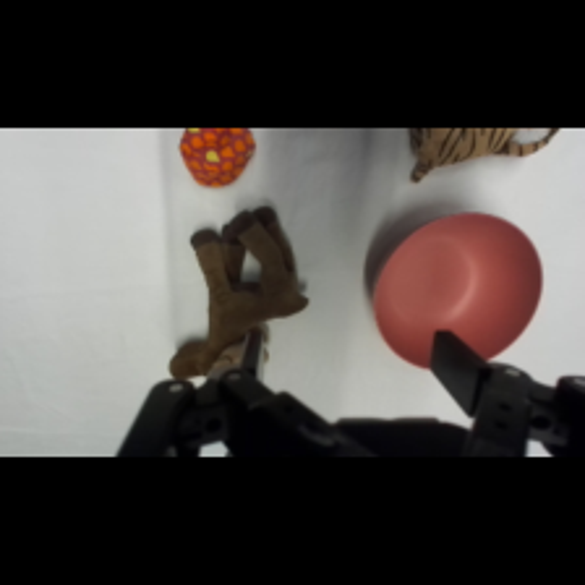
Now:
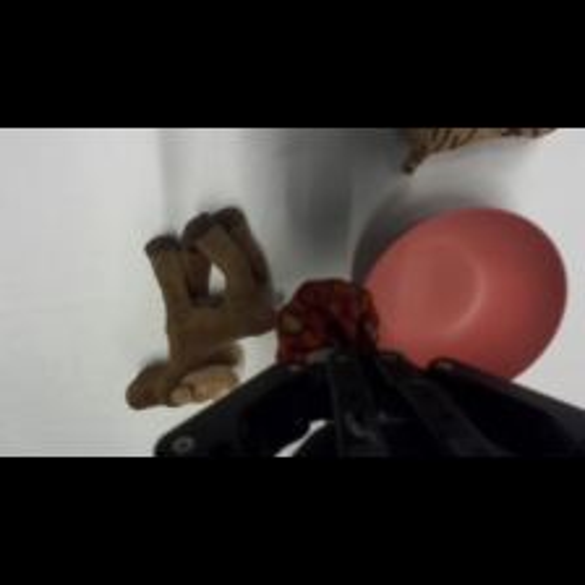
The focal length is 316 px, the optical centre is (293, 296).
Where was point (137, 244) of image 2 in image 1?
[181, 237]
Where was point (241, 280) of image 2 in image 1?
[276, 269]
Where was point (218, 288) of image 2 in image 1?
[251, 276]
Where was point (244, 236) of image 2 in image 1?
[277, 232]
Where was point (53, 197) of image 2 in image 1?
[111, 194]
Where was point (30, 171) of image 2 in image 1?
[91, 171]
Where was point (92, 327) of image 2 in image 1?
[137, 308]
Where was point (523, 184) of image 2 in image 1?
[510, 193]
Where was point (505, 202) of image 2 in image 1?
[495, 209]
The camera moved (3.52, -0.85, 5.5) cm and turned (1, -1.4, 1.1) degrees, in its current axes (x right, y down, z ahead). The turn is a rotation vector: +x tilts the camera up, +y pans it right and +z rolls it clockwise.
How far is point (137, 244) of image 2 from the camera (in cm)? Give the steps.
Match in image 1: (181, 237)
Lens distortion: small
Corrected for the turn = (181, 237) rotated by (-1, 1.4, -1.1) degrees = (189, 245)
Parallax in x = 189 − 137 = 52 px
Pixels from centre = 189 − 293 = -104 px
Depth = (focal length × move right − pixels from centre × move ahead) ÷ parallax = (316 × 3.52 − (-104) × 5.5) ÷ 52 = (1112.32 − (-572)) ÷ 52 = 1684.32 ÷ 52 = 32.4 cm
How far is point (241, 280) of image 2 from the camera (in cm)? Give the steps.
Match in image 1: (276, 269)
Lens distortion: small
Corrected for the turn = (276, 269) rotated by (-1, 1.4, -1.1) degrees = (283, 275)
Parallax in x = 283 − 241 = 42 px
Pixels from centre = 283 − 293 = -10 px
Depth = (focal length × move right − pixels from centre × move ahead) ÷ parallax = (316 × 3.52 − (-10) × 5.5) ÷ 42 = (1112.32 − (-55)) ÷ 42 = 1167.32 ÷ 42 = 27.8 cm
